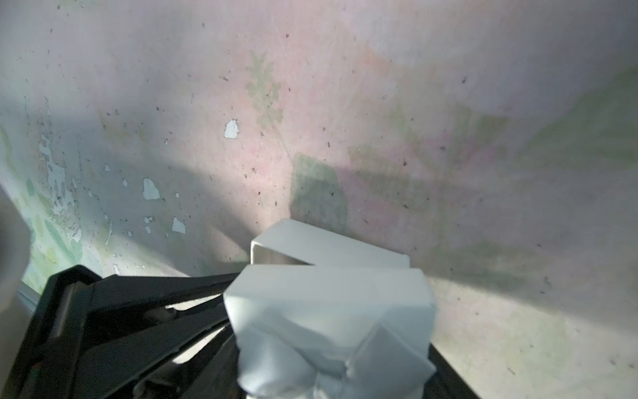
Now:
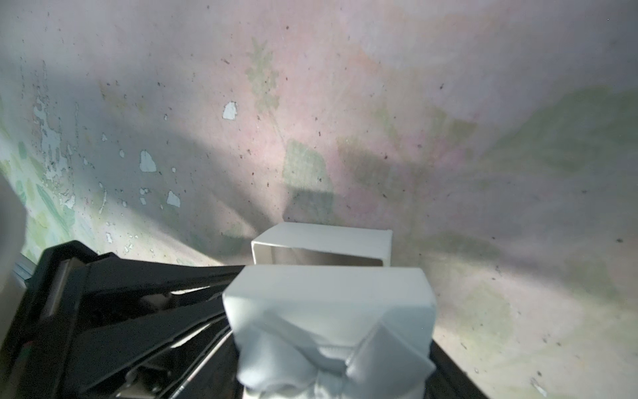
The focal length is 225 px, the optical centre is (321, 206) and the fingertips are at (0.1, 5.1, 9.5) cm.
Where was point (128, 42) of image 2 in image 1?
[126, 69]
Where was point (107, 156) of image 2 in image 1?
[111, 186]
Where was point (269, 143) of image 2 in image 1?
[275, 159]
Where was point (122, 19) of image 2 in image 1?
[118, 47]
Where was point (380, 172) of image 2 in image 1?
[399, 180]
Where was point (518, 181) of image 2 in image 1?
[565, 178]
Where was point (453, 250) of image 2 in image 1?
[490, 262]
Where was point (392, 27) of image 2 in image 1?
[403, 21]
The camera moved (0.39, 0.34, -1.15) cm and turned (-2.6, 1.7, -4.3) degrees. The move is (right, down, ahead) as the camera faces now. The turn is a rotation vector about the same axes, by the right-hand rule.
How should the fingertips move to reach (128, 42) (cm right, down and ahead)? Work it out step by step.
In image 1: (126, 69)
Lens distortion: small
Without the rotation = (126, 69) rotated by (2.6, -1.7, 4.3) degrees = (120, 35)
Shift in x = 120 - 128 = -8 px, too small to triangulate
Depth ≈ 15.7 cm
Right of the camera ≈ -13.5 cm
Down from the camera ≈ -10.7 cm
From the fingertips = (right, down, depth) - fingertips = (-13.5, -10.7, 15.7) - (0.1, 5.1, 9.5) = (-13.6, -15.8, 6.2) cm
Between the fingers? no
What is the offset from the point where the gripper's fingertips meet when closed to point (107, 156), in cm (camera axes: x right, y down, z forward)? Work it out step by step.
In image 1: (111, 186)
Lens distortion: small
Without the rotation = (111, 186) rotated by (2.6, -1.7, 4.3) degrees = (99, 158)
Shift in x = 99 - 107 = -8 px, too small to triangulate
Depth ≈ 20.4 cm
Right of the camera ≈ -19.5 cm
Down from the camera ≈ -4.3 cm
From the fingertips = (right, down, depth) - fingertips = (-19.5, -4.3, 20.4) - (0.1, 5.1, 9.5) = (-19.6, -9.4, 10.9) cm
Between the fingers? no
